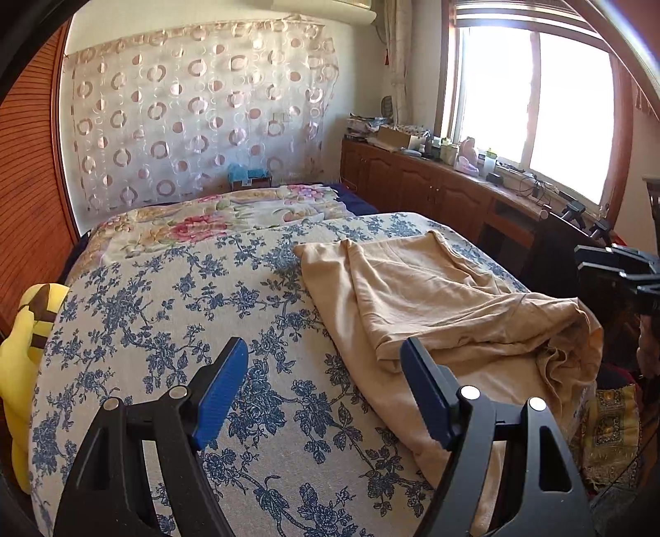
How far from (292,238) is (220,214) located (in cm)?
86.6

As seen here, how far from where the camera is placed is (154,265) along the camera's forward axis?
0.293 meters

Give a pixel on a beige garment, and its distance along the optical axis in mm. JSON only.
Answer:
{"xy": [433, 296], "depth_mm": 257}

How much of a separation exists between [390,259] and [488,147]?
158.2 cm

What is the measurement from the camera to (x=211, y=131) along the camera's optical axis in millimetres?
1522

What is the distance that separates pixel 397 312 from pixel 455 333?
0.062 meters

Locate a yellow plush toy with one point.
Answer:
[24,355]

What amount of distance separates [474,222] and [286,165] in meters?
1.487

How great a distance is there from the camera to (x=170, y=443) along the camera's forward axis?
0.155 feet

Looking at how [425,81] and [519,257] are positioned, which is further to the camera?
[425,81]

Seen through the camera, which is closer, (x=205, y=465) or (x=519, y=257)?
(x=205, y=465)

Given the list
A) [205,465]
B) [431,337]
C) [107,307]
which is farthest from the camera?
[107,307]

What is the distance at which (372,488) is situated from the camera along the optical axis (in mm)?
119

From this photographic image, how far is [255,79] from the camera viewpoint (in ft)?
4.667

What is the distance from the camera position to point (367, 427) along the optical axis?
15.7 centimetres

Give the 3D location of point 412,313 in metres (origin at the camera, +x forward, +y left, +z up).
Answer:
(0.238, -0.087, -0.035)

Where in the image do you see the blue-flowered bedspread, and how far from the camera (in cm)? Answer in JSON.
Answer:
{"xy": [173, 314], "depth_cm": 22.9}

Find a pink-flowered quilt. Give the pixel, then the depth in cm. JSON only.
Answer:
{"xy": [213, 219], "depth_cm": 103.7}

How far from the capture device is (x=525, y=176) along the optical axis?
106.5 centimetres

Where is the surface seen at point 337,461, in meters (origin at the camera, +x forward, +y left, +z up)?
(0.136, -0.009, -0.120)

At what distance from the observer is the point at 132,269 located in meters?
0.283
